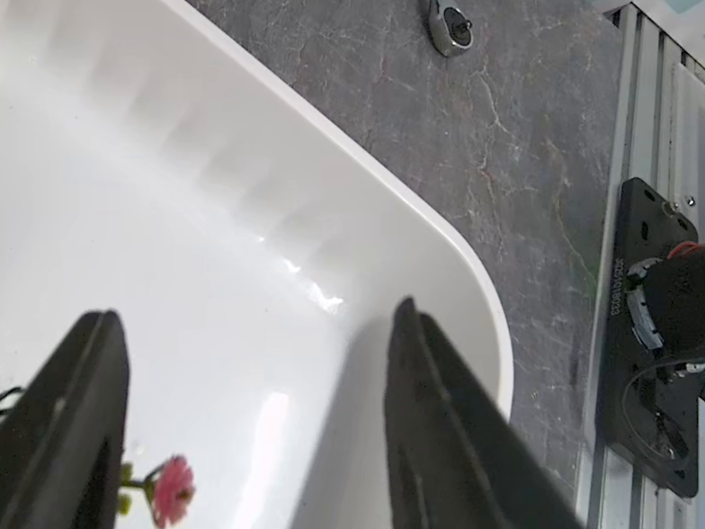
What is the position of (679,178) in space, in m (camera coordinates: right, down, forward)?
(0.261, -0.071, 0.549)

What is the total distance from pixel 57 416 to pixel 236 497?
0.671 feet

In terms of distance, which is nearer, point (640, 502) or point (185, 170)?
point (185, 170)

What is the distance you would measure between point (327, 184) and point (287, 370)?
0.083 m

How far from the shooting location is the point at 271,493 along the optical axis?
269 millimetres

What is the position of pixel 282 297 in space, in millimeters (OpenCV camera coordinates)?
(-35, 13, 292)

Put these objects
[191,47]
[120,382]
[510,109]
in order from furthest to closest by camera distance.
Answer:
[510,109]
[191,47]
[120,382]

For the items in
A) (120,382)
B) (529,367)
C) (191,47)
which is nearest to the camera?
(120,382)

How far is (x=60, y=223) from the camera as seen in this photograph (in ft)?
0.771

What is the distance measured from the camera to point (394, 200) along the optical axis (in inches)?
10.26

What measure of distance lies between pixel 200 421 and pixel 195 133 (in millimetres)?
113

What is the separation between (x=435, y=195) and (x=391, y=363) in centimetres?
29.0

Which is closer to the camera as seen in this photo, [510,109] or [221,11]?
[221,11]

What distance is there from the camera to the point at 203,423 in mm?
259

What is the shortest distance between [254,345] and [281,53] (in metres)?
0.158

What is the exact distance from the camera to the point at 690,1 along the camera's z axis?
1.963 feet

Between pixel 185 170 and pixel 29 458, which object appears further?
pixel 185 170

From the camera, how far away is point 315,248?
0.949 feet

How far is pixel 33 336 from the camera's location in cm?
22.2

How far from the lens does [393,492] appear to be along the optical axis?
0.099m

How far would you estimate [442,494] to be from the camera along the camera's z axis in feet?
0.263

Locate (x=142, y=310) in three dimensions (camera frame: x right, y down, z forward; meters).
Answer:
(-0.089, 0.018, 0.250)

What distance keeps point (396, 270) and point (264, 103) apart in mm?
95
